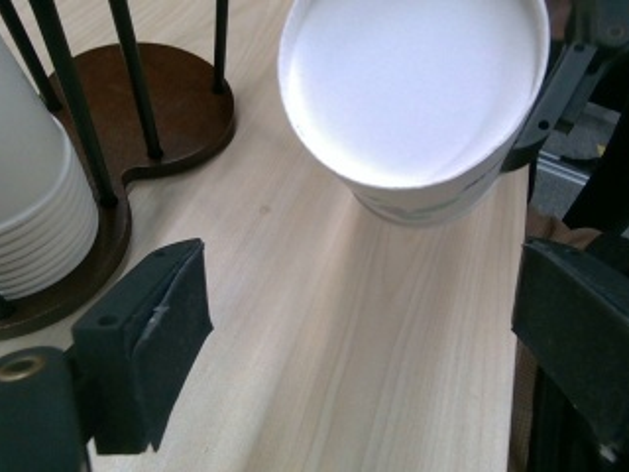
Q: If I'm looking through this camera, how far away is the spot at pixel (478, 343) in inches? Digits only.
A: 9
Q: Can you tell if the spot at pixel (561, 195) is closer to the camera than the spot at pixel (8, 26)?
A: no
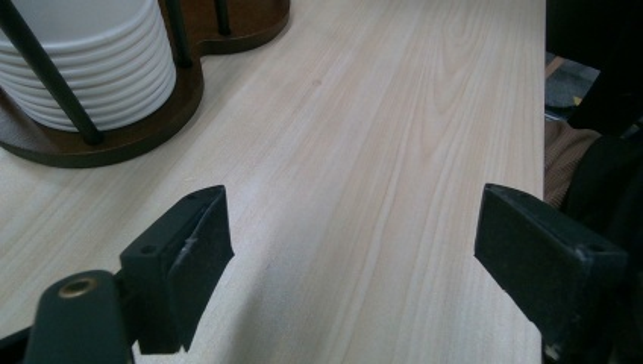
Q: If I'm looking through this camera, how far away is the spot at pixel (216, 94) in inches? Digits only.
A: 8
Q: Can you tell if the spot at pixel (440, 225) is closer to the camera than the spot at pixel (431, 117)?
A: yes
